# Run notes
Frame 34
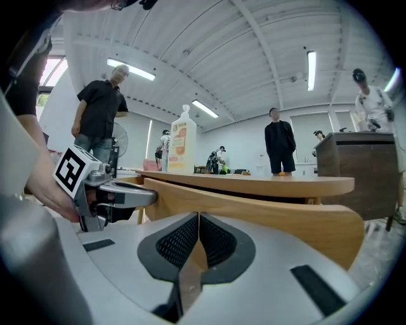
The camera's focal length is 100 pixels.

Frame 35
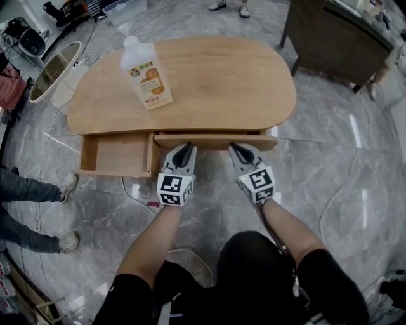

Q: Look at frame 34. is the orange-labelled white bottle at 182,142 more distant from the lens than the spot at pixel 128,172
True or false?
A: false
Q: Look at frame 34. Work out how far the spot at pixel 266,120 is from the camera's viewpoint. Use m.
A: 3.02 m
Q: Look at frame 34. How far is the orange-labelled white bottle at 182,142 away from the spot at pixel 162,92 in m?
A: 3.34 m
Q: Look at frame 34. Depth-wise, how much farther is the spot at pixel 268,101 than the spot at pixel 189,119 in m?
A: 2.18 m
